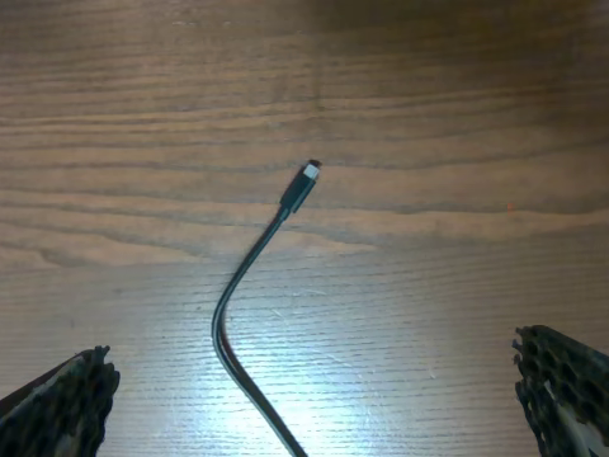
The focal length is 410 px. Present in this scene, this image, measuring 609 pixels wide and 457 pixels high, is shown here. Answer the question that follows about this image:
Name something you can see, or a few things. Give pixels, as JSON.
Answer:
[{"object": "cable", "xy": [217, 321]}]

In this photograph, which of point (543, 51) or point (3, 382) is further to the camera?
point (3, 382)

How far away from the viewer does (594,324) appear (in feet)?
0.796

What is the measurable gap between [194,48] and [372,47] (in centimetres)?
10.3

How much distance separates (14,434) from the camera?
2.54 inches

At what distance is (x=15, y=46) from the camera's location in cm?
24.4

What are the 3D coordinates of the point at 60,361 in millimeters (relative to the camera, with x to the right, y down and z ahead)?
(-158, 86, 263)

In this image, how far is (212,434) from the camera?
0.861 ft

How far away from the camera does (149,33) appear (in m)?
0.240

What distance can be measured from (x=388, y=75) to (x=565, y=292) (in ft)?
0.537

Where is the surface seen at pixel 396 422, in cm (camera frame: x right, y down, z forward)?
(5.7, 12.0, 25.5)

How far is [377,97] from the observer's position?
23.7 cm

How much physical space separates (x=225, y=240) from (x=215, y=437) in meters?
0.127

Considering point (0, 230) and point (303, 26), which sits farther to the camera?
point (0, 230)

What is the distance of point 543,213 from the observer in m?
0.238

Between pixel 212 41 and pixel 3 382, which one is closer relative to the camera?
pixel 212 41

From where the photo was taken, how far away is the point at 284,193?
0.244 m

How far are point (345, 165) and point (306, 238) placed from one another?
49 millimetres
